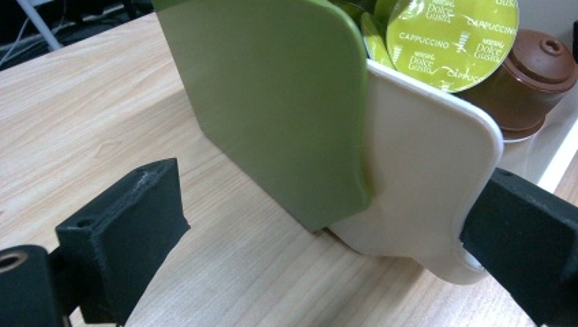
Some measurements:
[request] Need depth of the brown capsule at column 532, row 75 from the camera. Measure in cm. Just the number.
[reply] 12.5
[request] Tell me the distance between the surface at column 127, row 241 and the surface at column 334, row 111. Measure in cm. Just the number.
[reply] 6.7
[request] Of the two, the surface at column 535, row 299 and the surface at column 244, row 205, which is closest to the camera?
[reply] surface at column 535, row 299
[request] I need to know: is the surface at column 128, row 282 over 10 centimetres from the camera? (yes/no)
[reply] no
[request] Depth of the surface at column 334, row 111 from the viewer (cm)? Just the number.
[reply] 9.3
[request] Camera-to-surface at column 517, row 55 range (cm)? Just the number.
[reply] 12.7
[request] Give me the range from the camera to the surface at column 101, row 18. Measure in cm. Just the number.
[reply] 164.4
[request] Quick one: depth of the surface at column 127, row 241 (cm)? Just the number.
[reply] 6.8
